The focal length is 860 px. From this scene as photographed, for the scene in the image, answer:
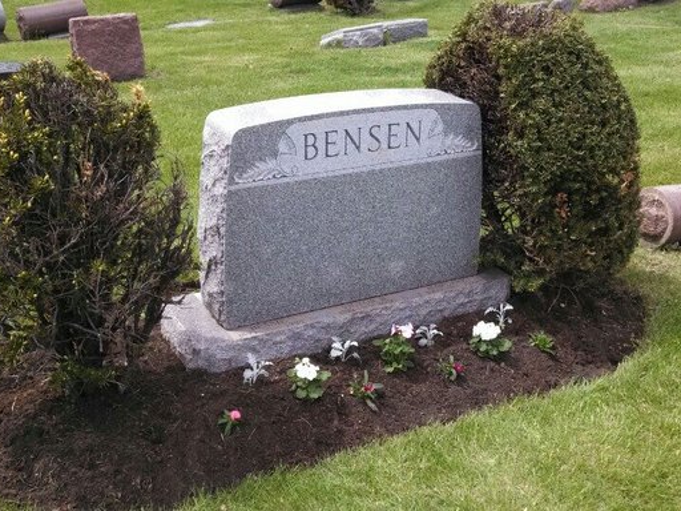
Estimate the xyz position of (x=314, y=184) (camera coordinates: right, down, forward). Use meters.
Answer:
(-0.14, -0.38, 4.56)

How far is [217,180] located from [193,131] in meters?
5.09

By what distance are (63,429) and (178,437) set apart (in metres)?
0.54

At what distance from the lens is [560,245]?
4.90 meters

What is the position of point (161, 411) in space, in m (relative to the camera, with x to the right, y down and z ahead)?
(-0.87, 0.76, 4.17)

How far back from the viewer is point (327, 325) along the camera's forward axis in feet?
15.5

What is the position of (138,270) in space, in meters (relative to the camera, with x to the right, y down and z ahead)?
(-0.93, 0.07, 3.94)

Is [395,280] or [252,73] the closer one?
[395,280]

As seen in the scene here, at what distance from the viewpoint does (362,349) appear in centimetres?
479

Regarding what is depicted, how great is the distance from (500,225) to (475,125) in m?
0.69

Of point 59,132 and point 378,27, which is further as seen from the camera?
point 378,27

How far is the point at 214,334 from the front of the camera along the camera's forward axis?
4.54 meters

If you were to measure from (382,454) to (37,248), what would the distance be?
1.81m

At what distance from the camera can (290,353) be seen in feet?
15.3

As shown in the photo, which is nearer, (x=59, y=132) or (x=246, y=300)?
(x=59, y=132)

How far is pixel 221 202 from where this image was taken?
14.3 feet

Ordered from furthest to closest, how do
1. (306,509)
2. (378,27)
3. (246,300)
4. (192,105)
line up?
(378,27) → (192,105) → (246,300) → (306,509)

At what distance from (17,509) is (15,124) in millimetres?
1632

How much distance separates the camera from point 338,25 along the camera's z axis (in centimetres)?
1672

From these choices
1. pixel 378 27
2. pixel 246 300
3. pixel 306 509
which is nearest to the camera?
pixel 306 509

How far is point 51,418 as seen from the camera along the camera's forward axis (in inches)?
161

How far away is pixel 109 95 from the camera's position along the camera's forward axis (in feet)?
13.1

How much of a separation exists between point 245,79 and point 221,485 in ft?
28.8
